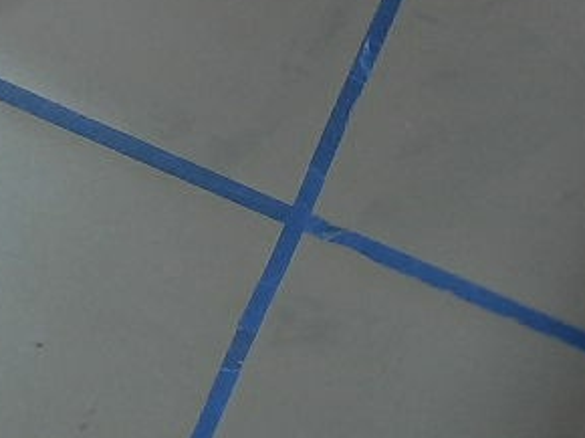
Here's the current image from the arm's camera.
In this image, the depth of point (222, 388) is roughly 19.1in.
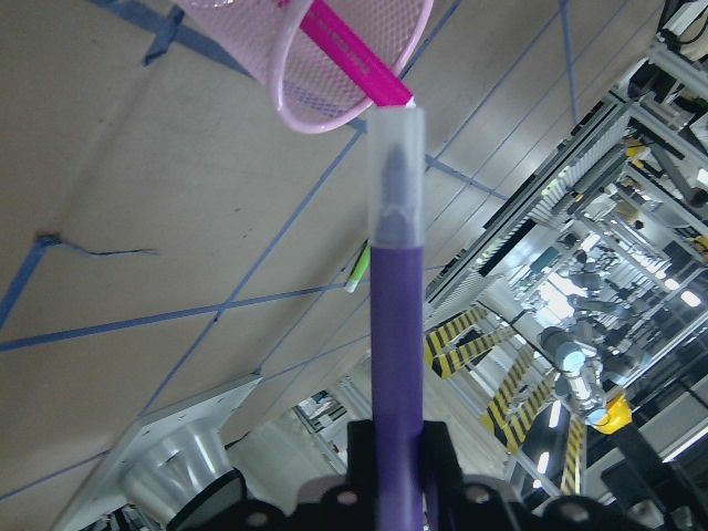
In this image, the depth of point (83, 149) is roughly 10.9in.
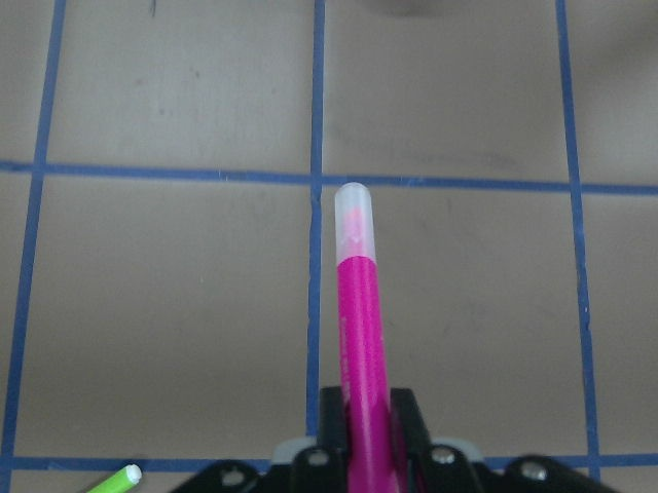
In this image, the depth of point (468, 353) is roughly 16.2in.
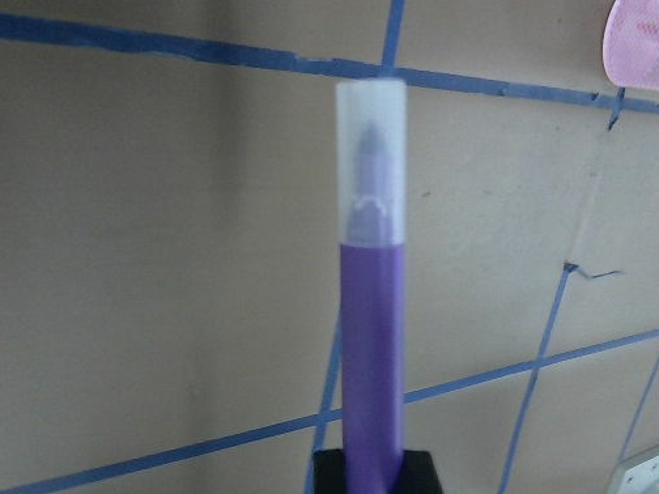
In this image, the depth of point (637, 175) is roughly 21.3in.
